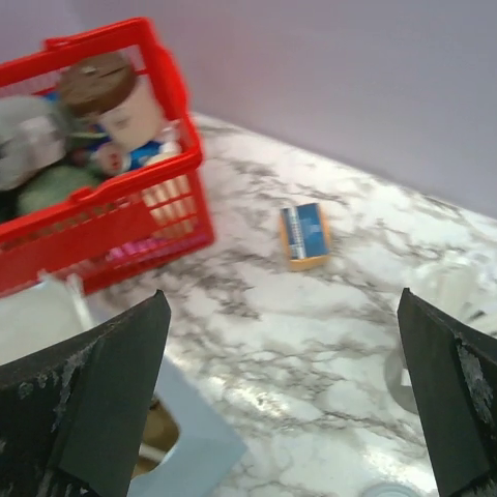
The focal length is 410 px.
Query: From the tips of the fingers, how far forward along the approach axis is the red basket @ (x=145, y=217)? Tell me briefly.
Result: Approx. 303 millimeters.
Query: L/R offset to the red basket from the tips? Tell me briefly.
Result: 197 millimeters to the left, approximately.
